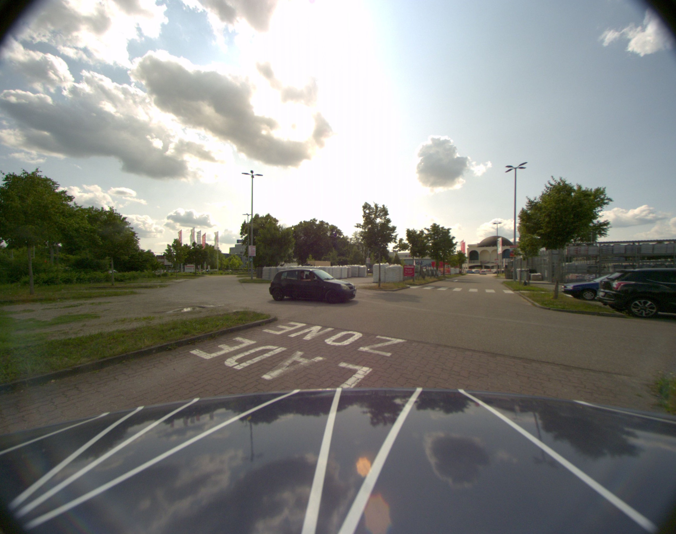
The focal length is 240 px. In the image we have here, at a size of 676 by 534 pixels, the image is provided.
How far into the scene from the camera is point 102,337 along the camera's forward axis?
514 cm

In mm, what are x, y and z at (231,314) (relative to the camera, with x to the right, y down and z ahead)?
(-3558, 1495, 7846)

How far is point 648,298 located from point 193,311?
15.0m

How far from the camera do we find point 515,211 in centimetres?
2486

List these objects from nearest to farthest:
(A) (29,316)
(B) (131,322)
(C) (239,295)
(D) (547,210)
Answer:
(B) (131,322), (A) (29,316), (D) (547,210), (C) (239,295)

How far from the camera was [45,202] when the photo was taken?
440 inches

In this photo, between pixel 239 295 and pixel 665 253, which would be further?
pixel 665 253

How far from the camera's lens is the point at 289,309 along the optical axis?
8.83 metres

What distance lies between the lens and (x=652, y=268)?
24.3 m

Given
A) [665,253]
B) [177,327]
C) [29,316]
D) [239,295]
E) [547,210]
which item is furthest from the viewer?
[665,253]

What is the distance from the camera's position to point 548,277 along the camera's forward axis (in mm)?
30676

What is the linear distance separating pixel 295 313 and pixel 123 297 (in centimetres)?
1082

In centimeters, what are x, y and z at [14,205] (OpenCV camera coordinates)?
(-1409, -277, 1029)

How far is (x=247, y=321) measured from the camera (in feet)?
21.4

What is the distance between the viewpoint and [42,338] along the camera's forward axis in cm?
522

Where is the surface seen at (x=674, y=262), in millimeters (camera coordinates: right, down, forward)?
(33306, -737, 23587)

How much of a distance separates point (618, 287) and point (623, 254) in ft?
90.3

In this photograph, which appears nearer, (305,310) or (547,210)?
(305,310)

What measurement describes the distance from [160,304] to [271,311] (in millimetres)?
5582

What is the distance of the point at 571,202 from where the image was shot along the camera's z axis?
10.5 meters

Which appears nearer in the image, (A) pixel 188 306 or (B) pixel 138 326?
(B) pixel 138 326

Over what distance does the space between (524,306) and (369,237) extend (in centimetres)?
854

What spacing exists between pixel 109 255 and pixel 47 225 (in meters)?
6.89
